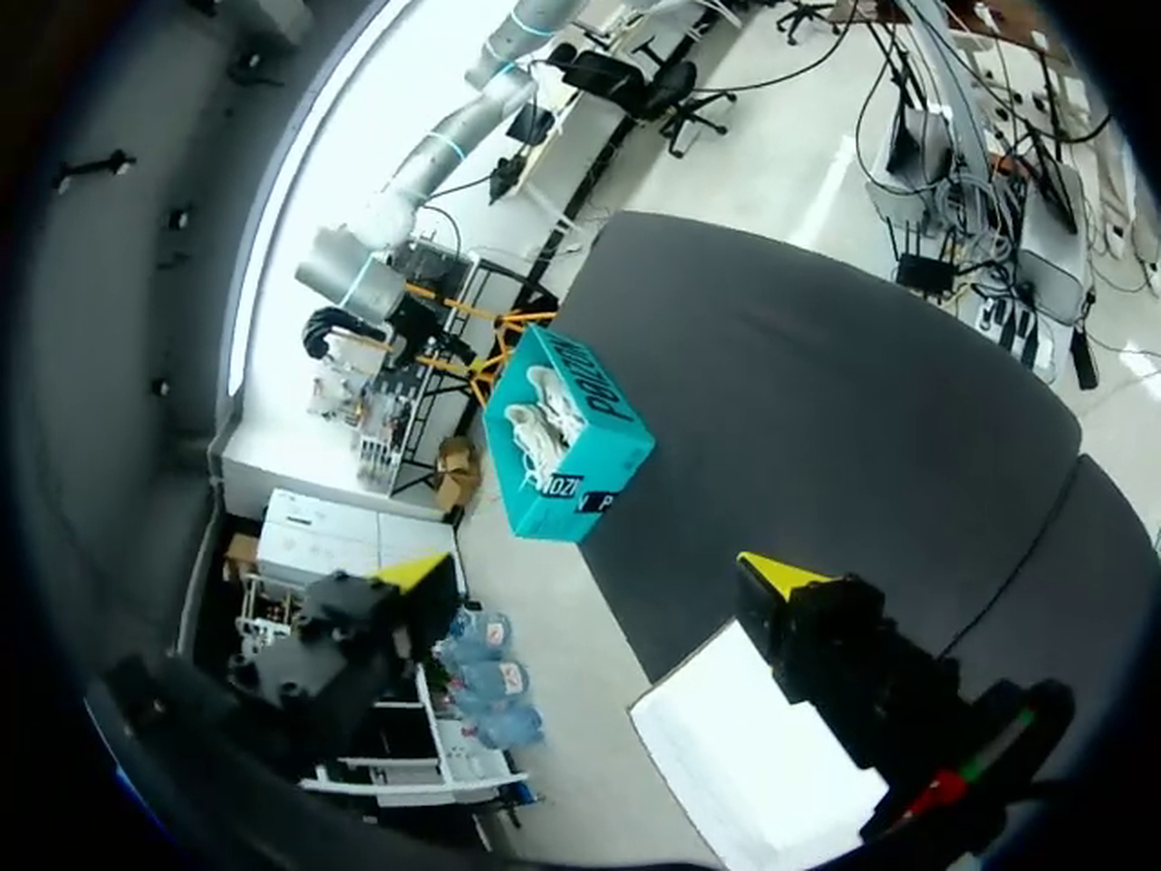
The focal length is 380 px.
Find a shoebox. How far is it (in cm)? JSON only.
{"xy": [599, 467], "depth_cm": 65.6}
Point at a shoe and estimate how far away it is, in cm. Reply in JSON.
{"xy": [554, 400], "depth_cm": 80.8}
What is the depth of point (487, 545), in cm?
289.3
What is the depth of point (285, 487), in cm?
265.0
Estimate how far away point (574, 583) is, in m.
1.947
